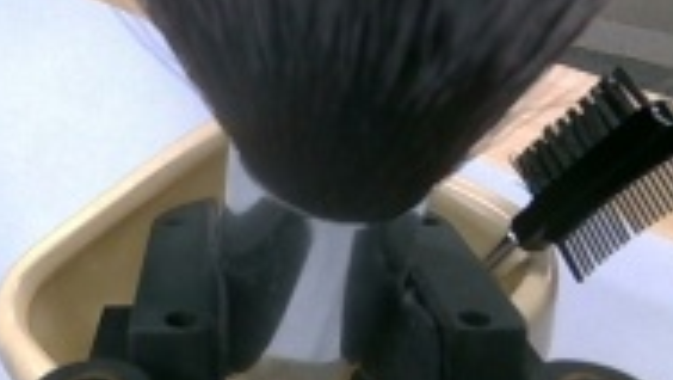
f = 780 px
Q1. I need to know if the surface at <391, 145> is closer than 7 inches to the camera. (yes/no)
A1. Yes

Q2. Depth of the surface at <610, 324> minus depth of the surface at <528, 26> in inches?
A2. Roughly 7.3 inches

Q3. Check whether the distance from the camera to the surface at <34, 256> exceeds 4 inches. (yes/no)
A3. Yes

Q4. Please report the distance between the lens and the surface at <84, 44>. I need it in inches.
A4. Roughly 16.2 inches

